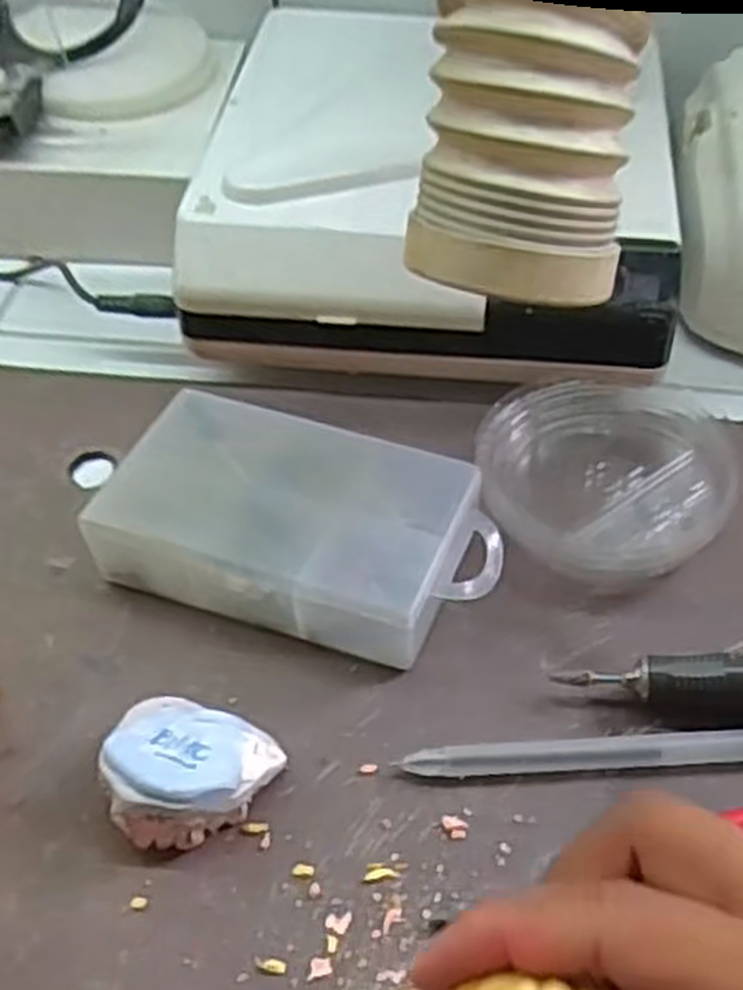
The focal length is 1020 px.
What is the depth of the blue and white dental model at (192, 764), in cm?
29.6
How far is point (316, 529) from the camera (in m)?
0.33
